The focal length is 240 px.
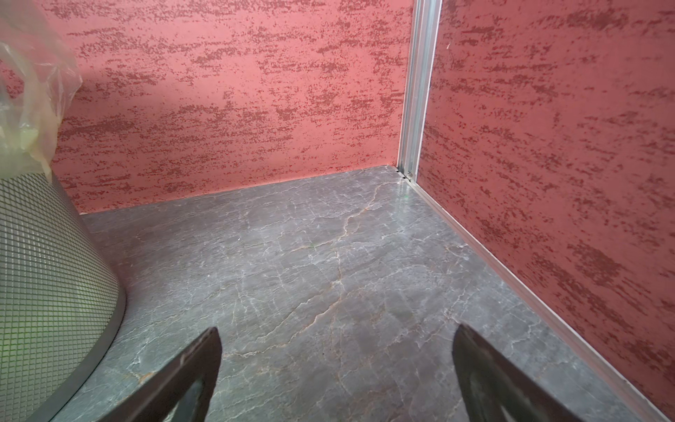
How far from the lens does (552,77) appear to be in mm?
241

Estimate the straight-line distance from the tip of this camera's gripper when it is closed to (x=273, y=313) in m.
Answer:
0.17

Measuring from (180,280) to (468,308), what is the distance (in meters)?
0.32

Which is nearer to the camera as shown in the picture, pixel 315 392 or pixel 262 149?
pixel 315 392

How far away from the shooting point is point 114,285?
24.6 cm

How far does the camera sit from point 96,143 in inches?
14.86

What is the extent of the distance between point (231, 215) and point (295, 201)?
0.10 metres

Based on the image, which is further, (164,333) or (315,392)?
(164,333)

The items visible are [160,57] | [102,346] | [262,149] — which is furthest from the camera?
[262,149]

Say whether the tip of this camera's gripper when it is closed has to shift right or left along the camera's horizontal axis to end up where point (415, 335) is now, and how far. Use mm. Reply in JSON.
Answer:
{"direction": "right", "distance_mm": 75}

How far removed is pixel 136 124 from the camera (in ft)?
1.24

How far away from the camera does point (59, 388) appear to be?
0.595ft

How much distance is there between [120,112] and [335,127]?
0.35 metres

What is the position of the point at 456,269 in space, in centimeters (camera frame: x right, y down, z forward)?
(14.1, 6.9, 27.2)

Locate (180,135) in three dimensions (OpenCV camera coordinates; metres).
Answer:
(-0.259, -0.110, 0.400)

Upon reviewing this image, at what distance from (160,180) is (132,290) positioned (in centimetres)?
22.4

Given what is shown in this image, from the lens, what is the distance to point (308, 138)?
1.501 ft

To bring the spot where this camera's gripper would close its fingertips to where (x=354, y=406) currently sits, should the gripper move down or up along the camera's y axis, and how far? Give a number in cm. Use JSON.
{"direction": "down", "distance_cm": 9.0}

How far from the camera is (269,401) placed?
0.18 metres

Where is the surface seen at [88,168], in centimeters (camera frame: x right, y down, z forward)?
(-40.7, -5.6, 39.3)

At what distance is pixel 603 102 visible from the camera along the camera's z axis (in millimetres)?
206

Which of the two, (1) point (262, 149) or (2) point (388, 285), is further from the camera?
(1) point (262, 149)

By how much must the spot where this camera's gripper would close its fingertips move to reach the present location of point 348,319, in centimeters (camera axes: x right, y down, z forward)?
(1.6, 5.4, 13.6)

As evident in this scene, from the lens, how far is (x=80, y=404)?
0.18 metres

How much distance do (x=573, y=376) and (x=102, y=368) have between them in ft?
1.28

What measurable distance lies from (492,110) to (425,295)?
24.6 cm

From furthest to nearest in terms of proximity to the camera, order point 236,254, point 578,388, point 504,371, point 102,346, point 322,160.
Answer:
point 322,160 > point 236,254 > point 102,346 > point 578,388 > point 504,371
